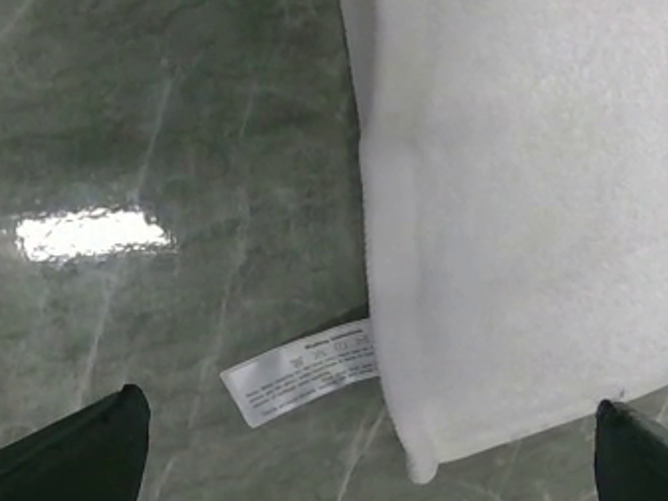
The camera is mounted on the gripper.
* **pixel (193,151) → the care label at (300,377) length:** 0.09 m.
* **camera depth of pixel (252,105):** 0.24 m.
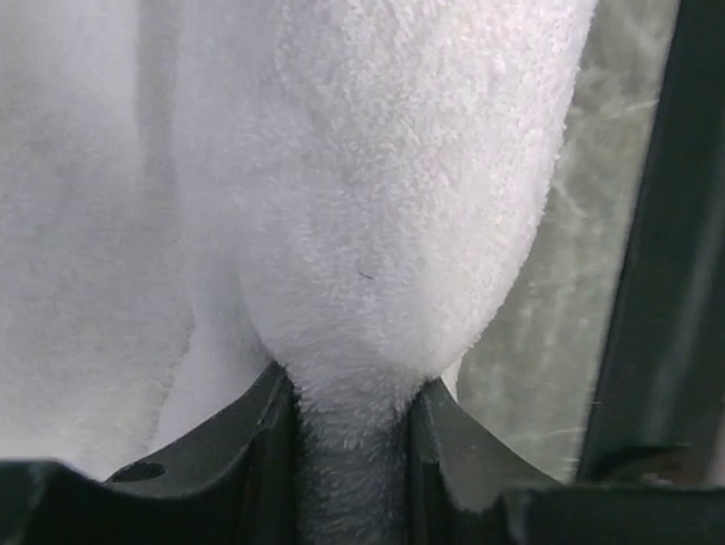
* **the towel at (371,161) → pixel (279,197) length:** 0.02 m.
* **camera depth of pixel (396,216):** 0.12 m.
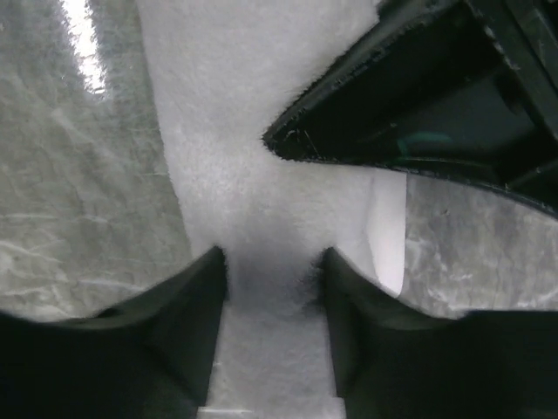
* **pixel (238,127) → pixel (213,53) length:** 0.03 m.
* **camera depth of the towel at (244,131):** 0.14 m.
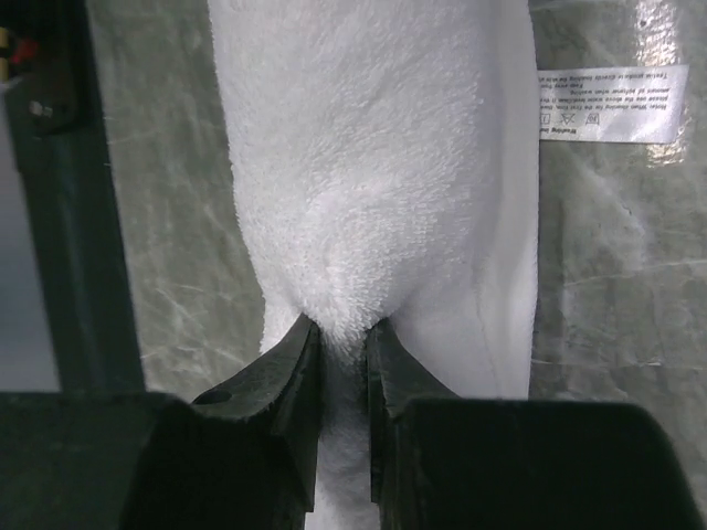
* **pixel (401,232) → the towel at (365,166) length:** 0.02 m.
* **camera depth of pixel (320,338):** 0.12 m.
